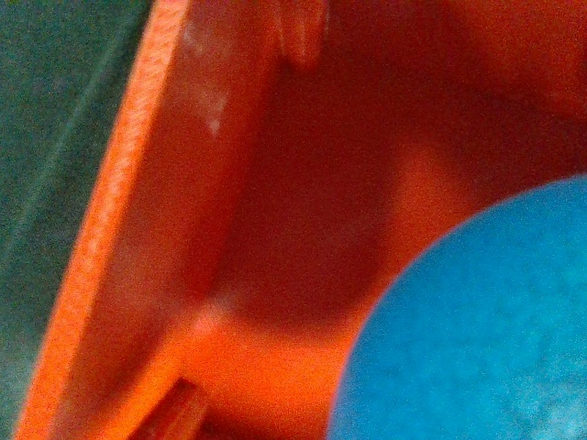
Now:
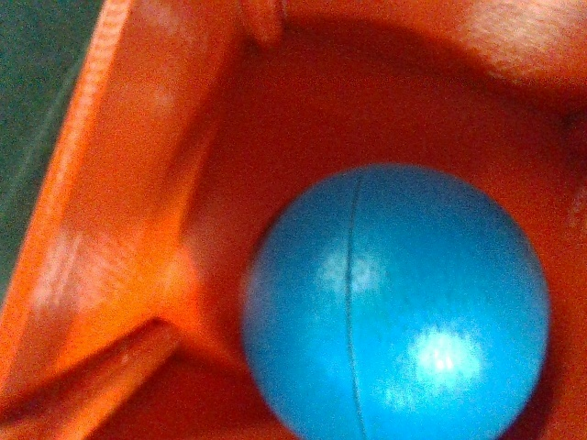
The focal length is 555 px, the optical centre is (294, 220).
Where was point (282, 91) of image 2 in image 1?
[321, 118]
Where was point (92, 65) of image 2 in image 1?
[129, 117]
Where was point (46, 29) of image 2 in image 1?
[52, 54]
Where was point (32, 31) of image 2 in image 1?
[37, 56]
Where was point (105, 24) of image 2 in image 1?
[146, 62]
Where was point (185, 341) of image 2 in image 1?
[216, 404]
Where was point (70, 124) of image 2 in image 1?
[101, 195]
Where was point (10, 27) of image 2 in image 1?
[12, 52]
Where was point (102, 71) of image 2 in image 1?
[142, 124]
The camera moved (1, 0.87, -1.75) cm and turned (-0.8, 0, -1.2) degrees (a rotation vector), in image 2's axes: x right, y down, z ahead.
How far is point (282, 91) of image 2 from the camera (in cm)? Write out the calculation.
Same point in image 1: (321, 118)
Lens distortion: small
Without the rotation = (321, 118) rotated by (0.8, 0, 1.2) degrees = (323, 111)
Shift in x = 323 − 282 = 41 px
Pixels from centre = 323 − 294 = 29 px
Depth = (focal length × move right − pixels from centre × move ahead) ÷ shift = (555 × 1 − 29 × (-1.75)) ÷ 41 = (555 − (-50.75)) ÷ 41 = 605.75 ÷ 41 = 14.8 cm
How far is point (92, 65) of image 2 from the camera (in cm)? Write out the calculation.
Same point in image 1: (129, 117)
Lens distortion: small
Without the rotation = (129, 117) rotated by (0.8, 0, 1.2) degrees = (131, 106)
Shift in y = 106 − 65 = 41 px
Pixels from centre = 106 − 220 = -114 px
Depth = (focal length × move down − pixels from centre × move ahead) ÷ shift = (555 × 0.87 − (-114) × (-1.75)) ÷ 41 = (482.85 − 199.5) ÷ 41 = 283.35 ÷ 41 = 6.9 cm
